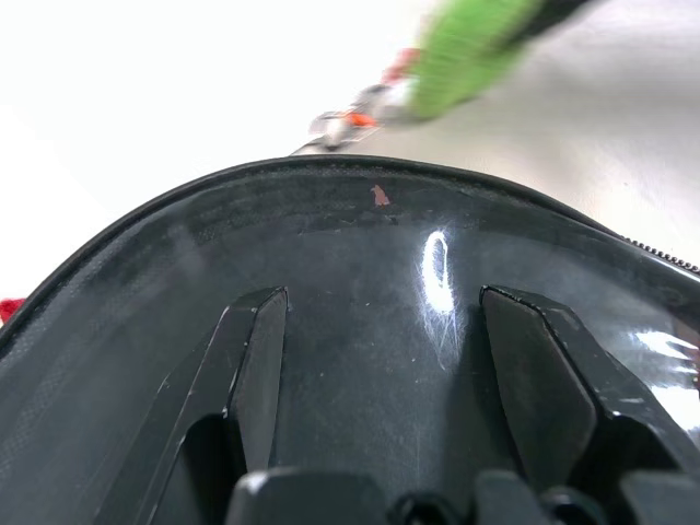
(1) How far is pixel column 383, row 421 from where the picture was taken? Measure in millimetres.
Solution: 95
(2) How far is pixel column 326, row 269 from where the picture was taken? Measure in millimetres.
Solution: 121
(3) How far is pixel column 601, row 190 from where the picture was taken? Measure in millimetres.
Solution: 153
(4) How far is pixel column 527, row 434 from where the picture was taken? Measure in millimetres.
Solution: 78
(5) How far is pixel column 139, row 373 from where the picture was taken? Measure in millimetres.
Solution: 106
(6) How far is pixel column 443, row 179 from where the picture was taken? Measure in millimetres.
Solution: 130
